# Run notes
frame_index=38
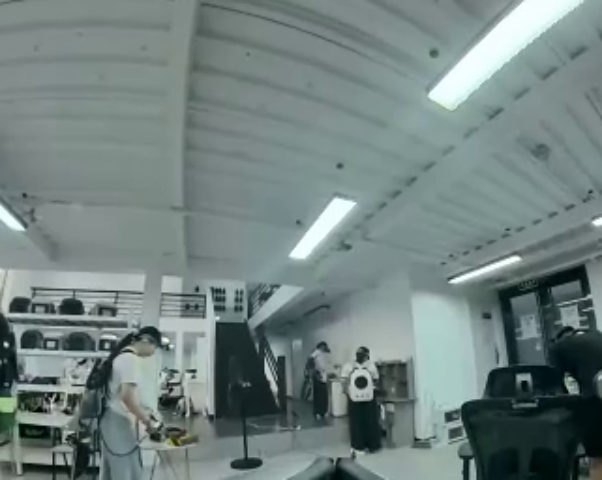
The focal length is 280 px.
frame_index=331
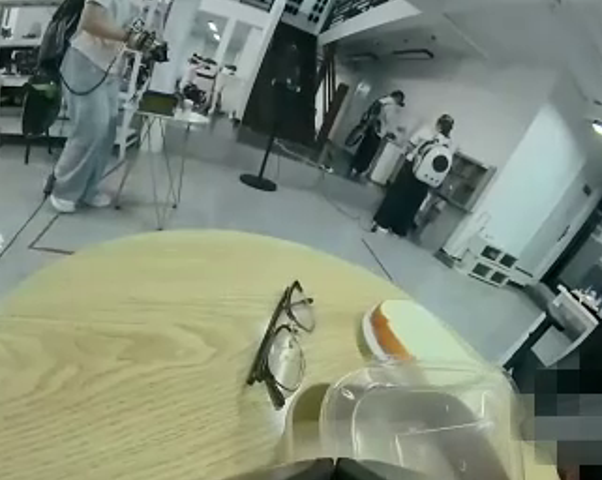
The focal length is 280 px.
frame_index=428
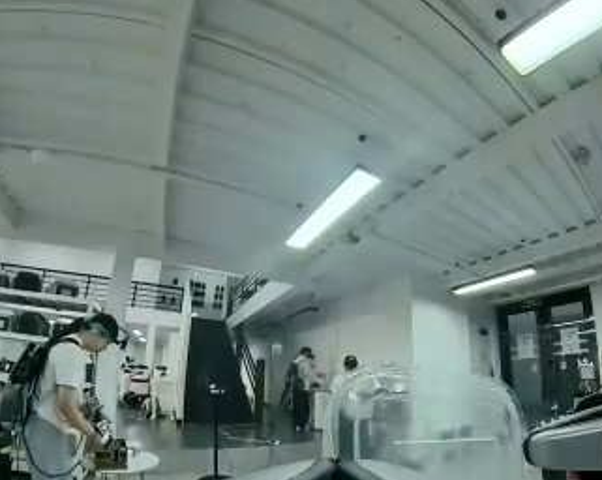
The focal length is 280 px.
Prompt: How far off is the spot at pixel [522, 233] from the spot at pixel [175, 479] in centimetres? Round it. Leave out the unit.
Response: 495

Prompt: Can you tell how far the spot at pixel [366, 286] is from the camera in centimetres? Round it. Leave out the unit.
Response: 457

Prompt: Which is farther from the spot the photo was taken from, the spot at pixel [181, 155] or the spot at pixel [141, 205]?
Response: spot at pixel [141, 205]

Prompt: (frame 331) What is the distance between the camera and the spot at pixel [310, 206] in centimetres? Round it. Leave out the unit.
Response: 318

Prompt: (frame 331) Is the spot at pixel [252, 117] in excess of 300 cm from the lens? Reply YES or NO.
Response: YES

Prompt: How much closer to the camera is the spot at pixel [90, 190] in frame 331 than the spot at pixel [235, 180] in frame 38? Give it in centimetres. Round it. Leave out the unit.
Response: 97

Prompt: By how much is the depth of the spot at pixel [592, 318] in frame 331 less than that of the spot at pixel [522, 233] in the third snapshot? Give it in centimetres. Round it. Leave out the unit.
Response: 177

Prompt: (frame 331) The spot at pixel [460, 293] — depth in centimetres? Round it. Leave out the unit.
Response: 269

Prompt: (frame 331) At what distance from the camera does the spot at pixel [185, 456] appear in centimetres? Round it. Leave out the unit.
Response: 14

